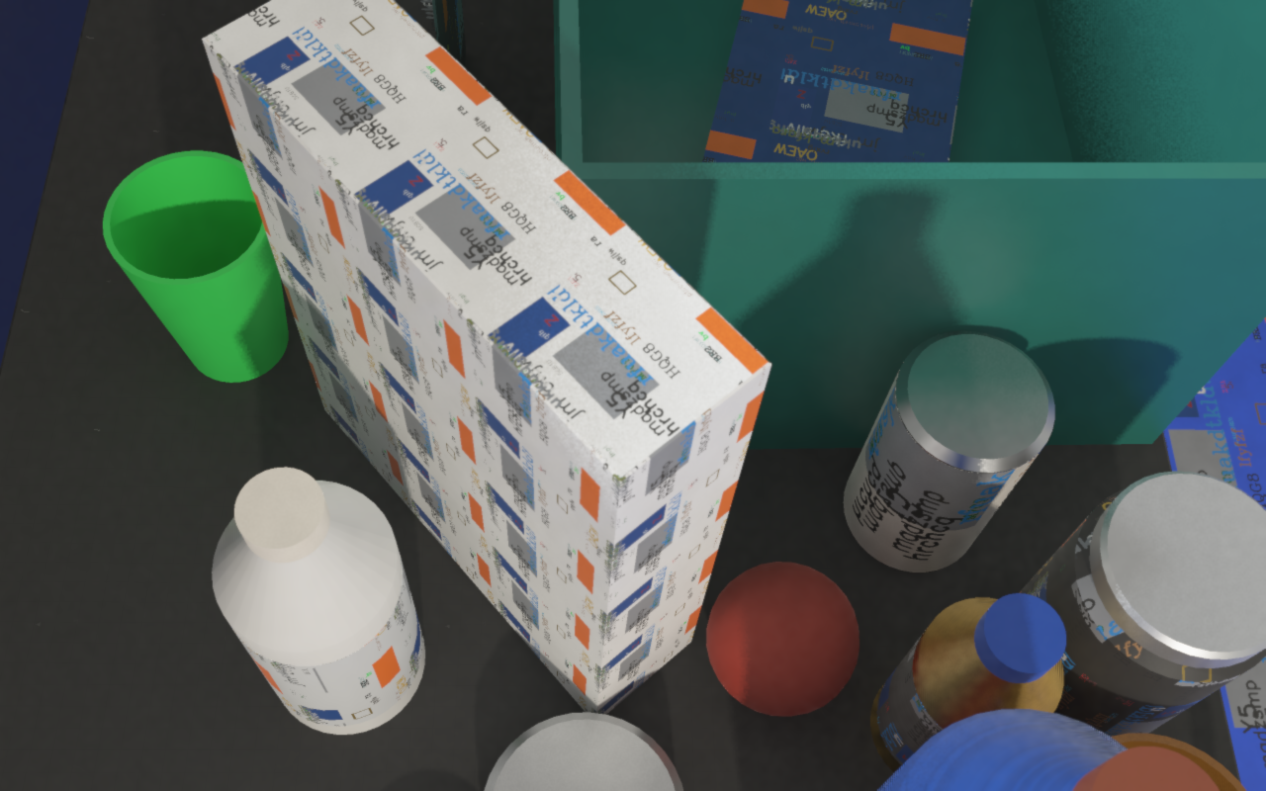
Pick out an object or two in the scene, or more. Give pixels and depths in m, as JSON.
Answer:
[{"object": "bottle", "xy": [320, 600], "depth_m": 0.474}, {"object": "jar", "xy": [1157, 600], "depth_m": 0.481}]

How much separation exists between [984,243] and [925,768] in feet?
0.752

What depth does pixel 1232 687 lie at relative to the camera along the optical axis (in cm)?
144.9

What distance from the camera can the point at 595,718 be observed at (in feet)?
1.853

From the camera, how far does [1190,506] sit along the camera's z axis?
0.499m

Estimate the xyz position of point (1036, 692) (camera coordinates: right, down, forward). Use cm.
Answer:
(15.0, 11.1, 49.8)

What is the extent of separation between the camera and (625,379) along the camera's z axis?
15.00 inches

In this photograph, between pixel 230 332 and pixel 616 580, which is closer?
pixel 616 580

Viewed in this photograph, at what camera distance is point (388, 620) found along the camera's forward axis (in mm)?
508

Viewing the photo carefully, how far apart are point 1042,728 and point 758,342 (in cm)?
25.3

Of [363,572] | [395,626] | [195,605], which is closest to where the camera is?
[363,572]

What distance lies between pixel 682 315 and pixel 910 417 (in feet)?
0.597

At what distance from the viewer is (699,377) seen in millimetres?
382

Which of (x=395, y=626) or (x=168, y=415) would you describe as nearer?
(x=395, y=626)

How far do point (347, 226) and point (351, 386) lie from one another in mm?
158

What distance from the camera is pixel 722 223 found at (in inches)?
19.44

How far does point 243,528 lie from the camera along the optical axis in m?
0.448

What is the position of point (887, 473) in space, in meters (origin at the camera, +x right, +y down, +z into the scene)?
(0.110, 0.033, 0.576)
